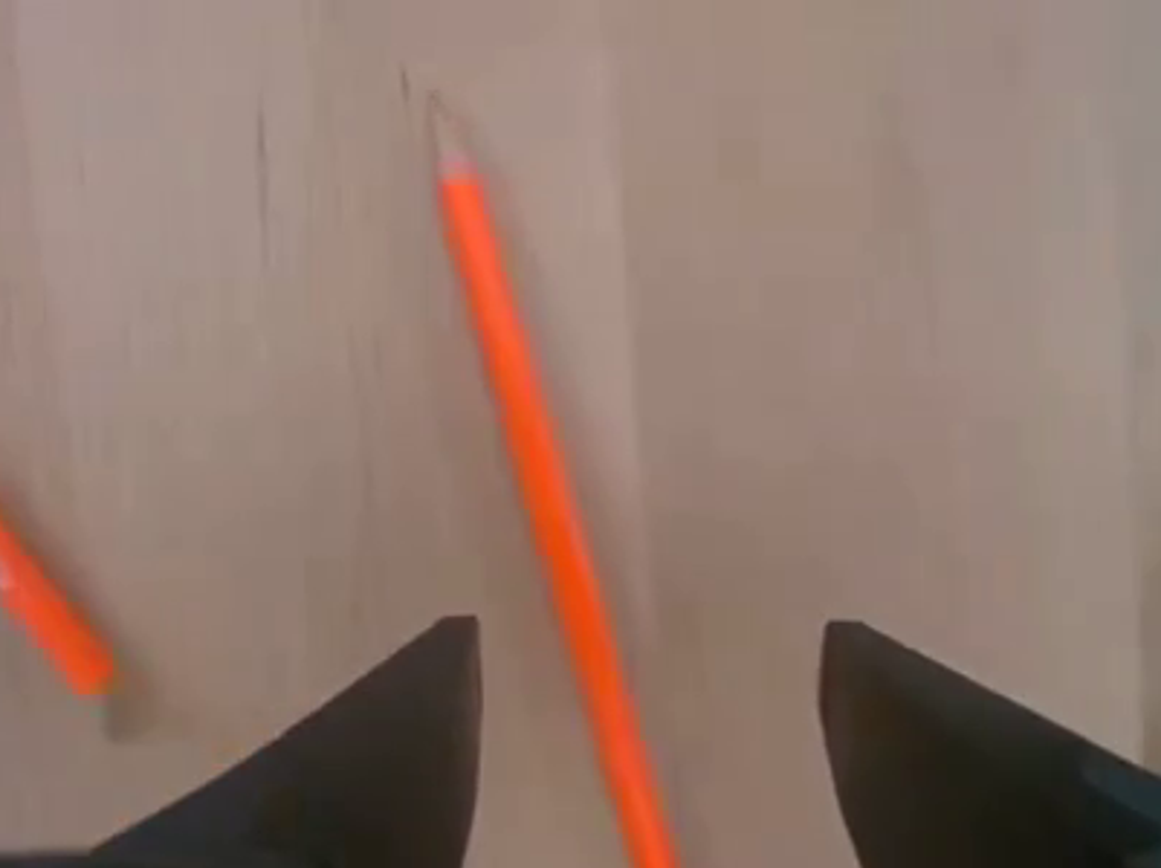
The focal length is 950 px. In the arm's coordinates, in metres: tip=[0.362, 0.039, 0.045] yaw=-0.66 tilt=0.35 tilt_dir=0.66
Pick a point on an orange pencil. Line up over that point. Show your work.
Orange pencil: at (560, 551)
Where the gripper would land: (604, 614)
Gap right in the image: about -0.008 m
Gap up in the image: about 0.012 m
Image right, in the arm's axes = (cos(yaw), sin(yaw)) = (cos(-0.66), sin(-0.66)) = (0.790, -0.613)
Image up, in the arm's axes = (-sin(yaw), cos(yaw)) = (0.613, 0.790)
Move = gap right * image right + gap up * image up = -0.008 * (0.790, -0.613) + 0.012 * (0.613, 0.790) = (0.001, 0.014) m
Target = tip + move = (0.362, 0.039) + (0.001, 0.014) = (0.363, 0.053) m
Length of the move = sqrt(0.001^2 + 0.014^2) = 0.014 m
Lined up to begin with (within 0.02 m)? 0.014 < 0.02, so yes
